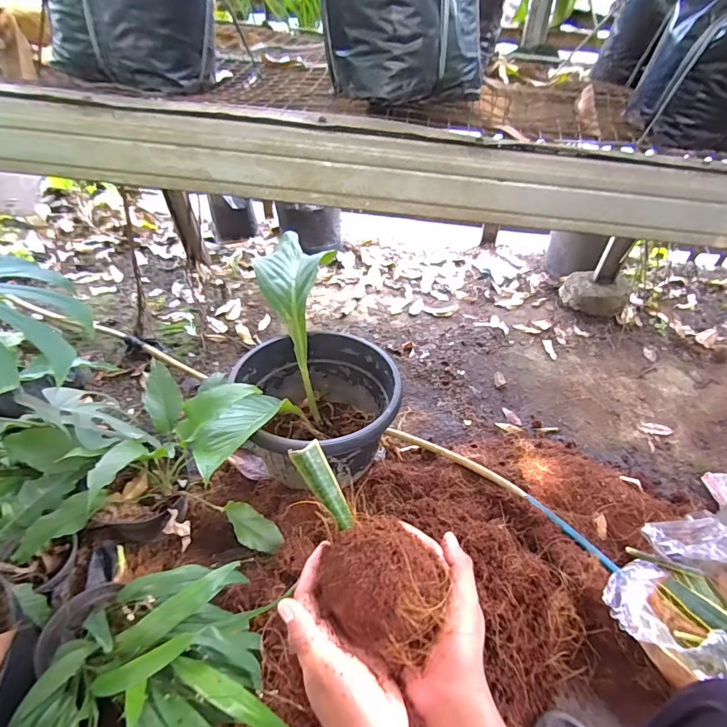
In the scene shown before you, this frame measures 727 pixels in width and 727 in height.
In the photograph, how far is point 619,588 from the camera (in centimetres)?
65.6

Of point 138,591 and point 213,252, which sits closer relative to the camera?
point 138,591

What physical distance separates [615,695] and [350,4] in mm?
1035

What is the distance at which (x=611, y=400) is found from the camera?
1.19 metres

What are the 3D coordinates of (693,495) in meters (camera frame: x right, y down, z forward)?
(0.785, 0.316, 0.929)

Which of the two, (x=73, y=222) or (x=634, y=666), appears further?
(x=73, y=222)

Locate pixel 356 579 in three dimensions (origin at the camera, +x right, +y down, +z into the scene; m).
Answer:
(-0.004, 0.166, 0.318)

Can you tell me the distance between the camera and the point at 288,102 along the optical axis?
58.6 cm

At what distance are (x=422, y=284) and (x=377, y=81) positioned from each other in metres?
1.14

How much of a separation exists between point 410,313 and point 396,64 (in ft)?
3.35

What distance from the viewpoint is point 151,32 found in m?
0.57

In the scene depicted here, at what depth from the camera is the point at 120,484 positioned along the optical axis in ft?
2.73

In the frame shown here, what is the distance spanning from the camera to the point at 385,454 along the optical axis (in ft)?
3.34

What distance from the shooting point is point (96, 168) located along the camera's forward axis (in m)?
0.53

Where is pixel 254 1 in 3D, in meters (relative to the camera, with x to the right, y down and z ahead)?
(-0.317, -1.088, 1.454)

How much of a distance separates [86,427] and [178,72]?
19.76 inches

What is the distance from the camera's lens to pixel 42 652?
0.63 metres

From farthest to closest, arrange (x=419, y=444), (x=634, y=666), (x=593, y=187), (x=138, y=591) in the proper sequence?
1. (x=419, y=444)
2. (x=634, y=666)
3. (x=138, y=591)
4. (x=593, y=187)

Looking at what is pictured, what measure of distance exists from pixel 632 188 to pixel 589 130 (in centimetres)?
21.1

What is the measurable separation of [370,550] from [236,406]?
0.53 metres

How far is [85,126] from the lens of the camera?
511 millimetres

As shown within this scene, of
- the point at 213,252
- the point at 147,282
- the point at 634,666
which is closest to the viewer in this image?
the point at 634,666

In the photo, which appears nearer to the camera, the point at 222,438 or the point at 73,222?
the point at 222,438
